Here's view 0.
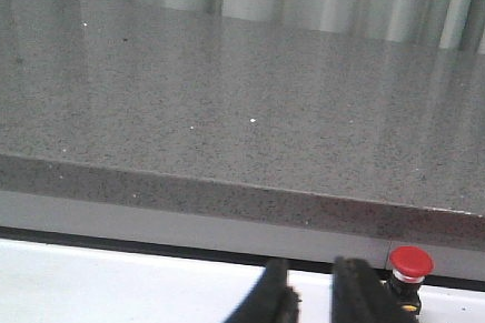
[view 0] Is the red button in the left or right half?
right
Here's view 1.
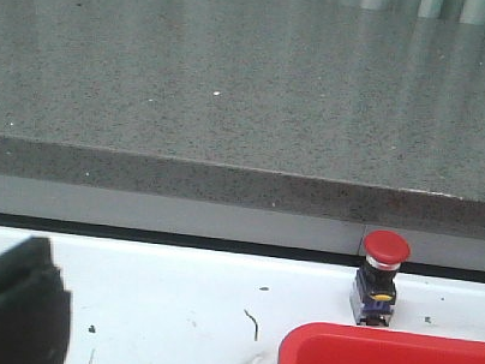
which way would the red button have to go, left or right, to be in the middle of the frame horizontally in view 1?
left
